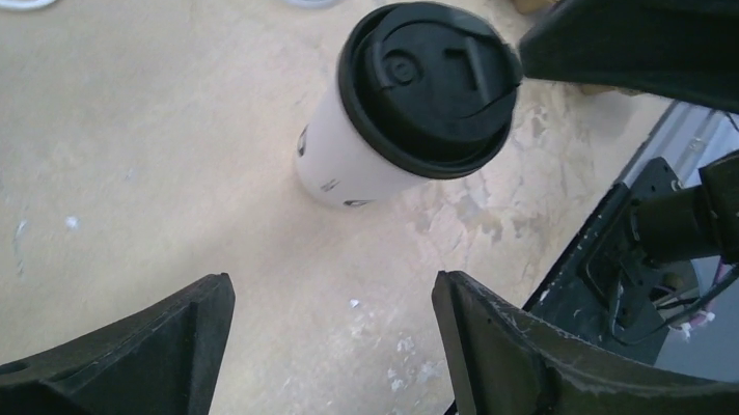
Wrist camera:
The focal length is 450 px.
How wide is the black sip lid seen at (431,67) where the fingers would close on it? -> Close to 0.081 m.
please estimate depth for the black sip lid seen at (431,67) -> Around 0.194 m.
